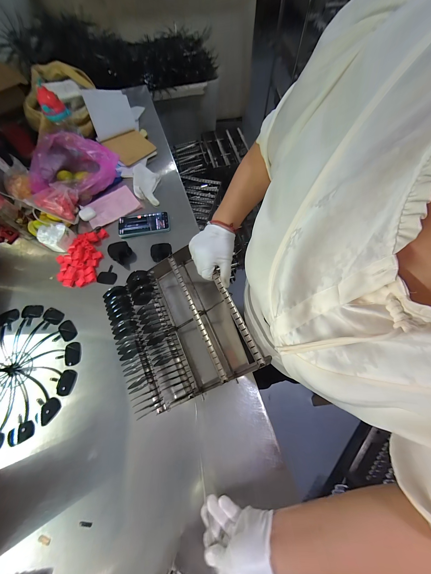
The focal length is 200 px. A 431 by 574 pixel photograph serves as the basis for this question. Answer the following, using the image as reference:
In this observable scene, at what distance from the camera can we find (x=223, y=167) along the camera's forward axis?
114.1 cm

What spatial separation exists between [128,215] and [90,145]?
0.830ft

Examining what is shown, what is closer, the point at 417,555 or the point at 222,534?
the point at 417,555

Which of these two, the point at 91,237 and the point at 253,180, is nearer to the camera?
the point at 253,180

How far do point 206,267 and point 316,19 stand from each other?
3.421 ft

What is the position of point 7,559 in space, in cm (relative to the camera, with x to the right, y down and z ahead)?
(-41.4, 54.2, 39.5)

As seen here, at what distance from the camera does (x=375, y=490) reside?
0.285 metres

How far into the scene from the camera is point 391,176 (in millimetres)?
160

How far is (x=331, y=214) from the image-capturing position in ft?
0.623

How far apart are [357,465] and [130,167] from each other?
5.236 ft

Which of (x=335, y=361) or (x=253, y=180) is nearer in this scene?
(x=335, y=361)

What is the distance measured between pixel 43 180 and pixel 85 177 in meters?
0.151

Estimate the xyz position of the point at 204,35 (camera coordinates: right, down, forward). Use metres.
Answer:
(-0.063, -1.463, 1.159)

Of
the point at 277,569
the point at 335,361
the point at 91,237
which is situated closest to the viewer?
the point at 335,361

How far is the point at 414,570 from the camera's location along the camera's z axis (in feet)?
0.726

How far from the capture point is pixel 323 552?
9.99 inches

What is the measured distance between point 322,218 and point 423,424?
22.2 centimetres

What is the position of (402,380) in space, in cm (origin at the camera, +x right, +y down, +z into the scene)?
(17.0, 8.5, 18.1)

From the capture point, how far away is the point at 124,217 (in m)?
0.645

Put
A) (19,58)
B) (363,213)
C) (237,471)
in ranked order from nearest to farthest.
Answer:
(363,213), (237,471), (19,58)

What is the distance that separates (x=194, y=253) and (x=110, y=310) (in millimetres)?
248

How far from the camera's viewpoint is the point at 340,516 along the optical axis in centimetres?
27.2

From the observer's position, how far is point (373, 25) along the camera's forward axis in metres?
0.148
